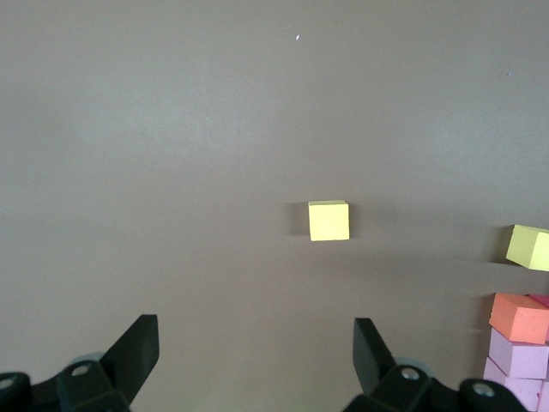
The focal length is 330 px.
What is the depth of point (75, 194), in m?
0.619
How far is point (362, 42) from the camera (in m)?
0.556
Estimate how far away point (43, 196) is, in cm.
62.3
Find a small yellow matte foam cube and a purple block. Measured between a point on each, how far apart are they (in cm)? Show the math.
Small yellow matte foam cube: pixel (328, 215), depth ≈ 54.3 cm
Purple block: pixel (519, 360), depth ≈ 56.4 cm
Offset in the image plane ≈ 41.3 cm
Depth offset = 56.4 - 54.3 = 2.1 cm
Distance = √(offset in the image plane² + depth offset²) = √(41.3² + 2.1²) = 41.4 cm
